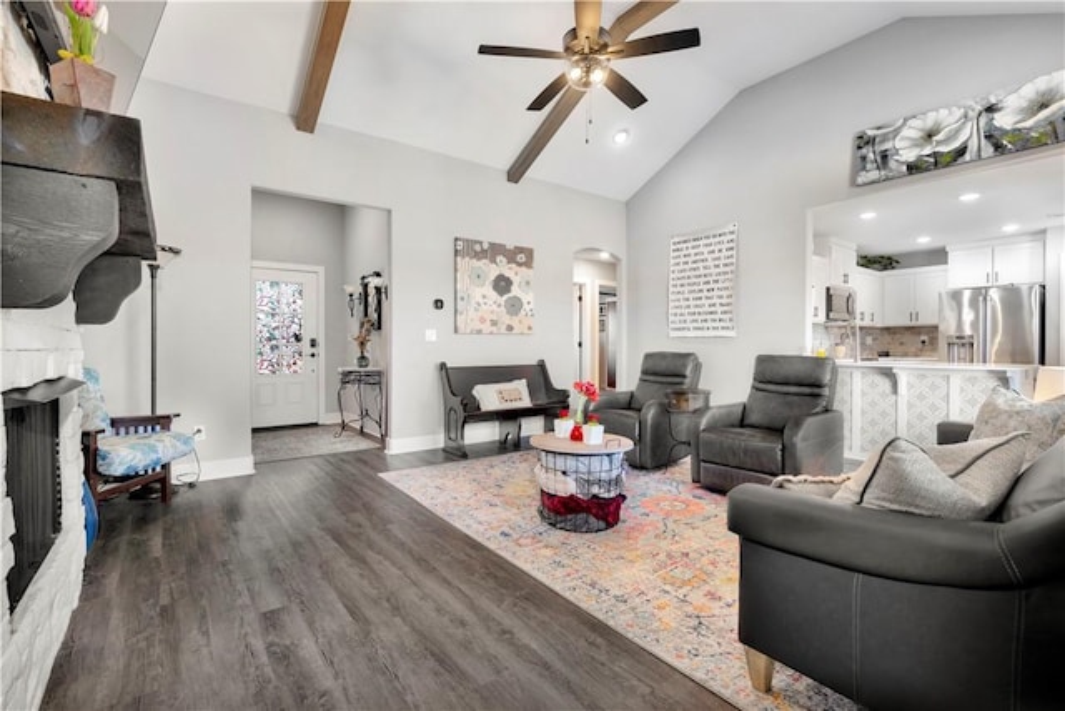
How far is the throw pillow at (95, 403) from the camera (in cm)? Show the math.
Edges: (90, 367), (97, 431)
Actual size ~ 37.9 cm
Apparent size = sqrt((97 - 90)**2 + (431 - 367)**2) = 64 px
Focal length ~ 490 px
Depth = focal length * actual size / apparent size = 490 * 37.9 / 64 = 290.2 cm
